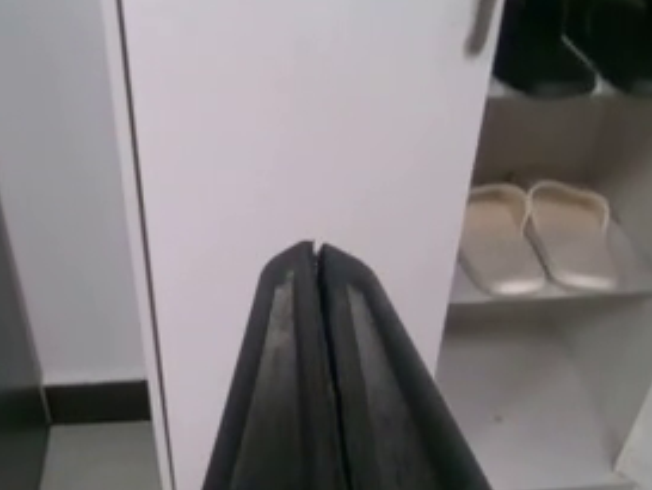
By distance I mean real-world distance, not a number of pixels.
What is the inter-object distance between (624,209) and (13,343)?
2.247ft

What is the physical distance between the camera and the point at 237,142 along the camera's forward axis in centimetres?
55.0

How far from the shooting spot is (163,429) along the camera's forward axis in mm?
671

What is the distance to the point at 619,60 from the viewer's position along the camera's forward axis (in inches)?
25.20

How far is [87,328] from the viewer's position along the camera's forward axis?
95.3 cm

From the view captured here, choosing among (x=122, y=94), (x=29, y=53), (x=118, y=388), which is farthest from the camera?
(x=118, y=388)

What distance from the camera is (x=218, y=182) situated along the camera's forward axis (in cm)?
56.5

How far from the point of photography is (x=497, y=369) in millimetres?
941

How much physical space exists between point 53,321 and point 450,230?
55.1 cm

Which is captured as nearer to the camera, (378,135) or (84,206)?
(378,135)

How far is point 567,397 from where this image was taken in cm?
91.2

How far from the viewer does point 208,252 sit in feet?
1.951

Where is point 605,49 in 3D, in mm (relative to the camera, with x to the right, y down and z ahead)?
(223, -156, 663)

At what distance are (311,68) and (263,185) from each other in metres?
0.092

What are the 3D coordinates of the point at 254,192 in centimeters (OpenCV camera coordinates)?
(-5.4, -3.8, 57.4)

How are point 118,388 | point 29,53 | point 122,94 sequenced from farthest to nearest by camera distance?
point 118,388 > point 29,53 > point 122,94

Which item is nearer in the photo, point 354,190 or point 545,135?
point 354,190

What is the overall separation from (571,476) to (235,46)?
0.581m

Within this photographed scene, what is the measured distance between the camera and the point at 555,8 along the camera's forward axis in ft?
2.319

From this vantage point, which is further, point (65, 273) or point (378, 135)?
point (65, 273)

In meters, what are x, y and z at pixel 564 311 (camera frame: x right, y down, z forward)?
(0.288, 0.083, 0.972)

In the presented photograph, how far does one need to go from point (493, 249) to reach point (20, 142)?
0.500m

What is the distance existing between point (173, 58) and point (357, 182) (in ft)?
0.530
